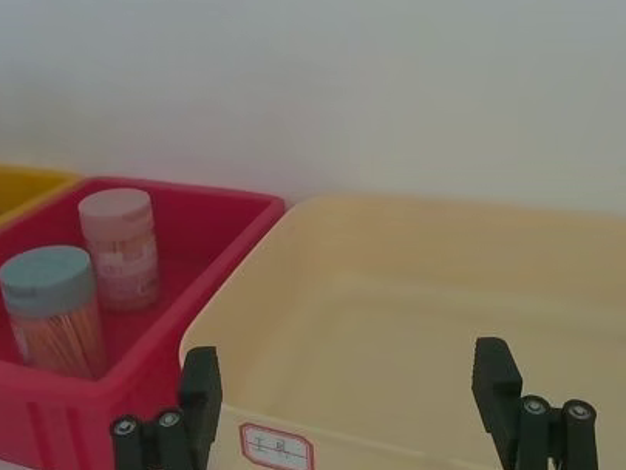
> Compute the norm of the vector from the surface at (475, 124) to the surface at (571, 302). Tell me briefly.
That's roughly 0.142 m.
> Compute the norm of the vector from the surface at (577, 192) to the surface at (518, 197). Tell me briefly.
That's roughly 0.039 m.
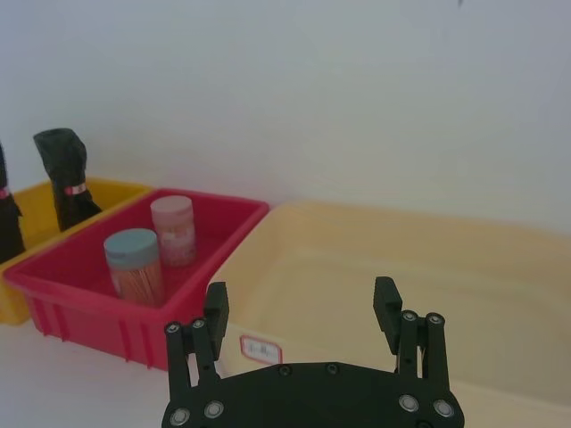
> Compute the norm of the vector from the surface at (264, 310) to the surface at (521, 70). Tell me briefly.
That's roughly 0.355 m.
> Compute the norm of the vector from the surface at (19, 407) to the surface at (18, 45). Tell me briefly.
That's roughly 0.483 m.
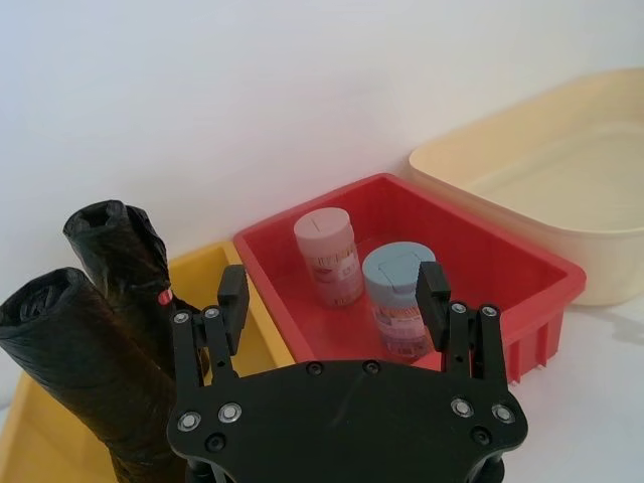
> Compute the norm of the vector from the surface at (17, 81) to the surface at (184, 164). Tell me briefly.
That's roughly 0.125 m.
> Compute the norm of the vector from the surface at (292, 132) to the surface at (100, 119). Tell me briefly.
That's roughly 0.165 m.
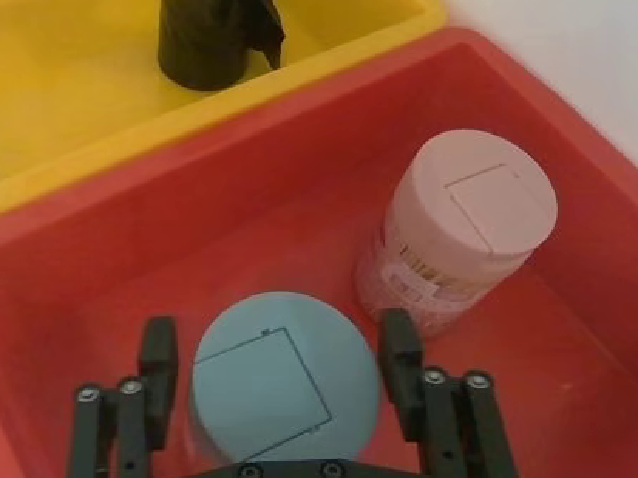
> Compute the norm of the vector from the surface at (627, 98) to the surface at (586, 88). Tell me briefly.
That's roughly 0.016 m.
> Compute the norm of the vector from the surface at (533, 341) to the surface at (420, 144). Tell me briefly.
That's roughly 0.101 m.
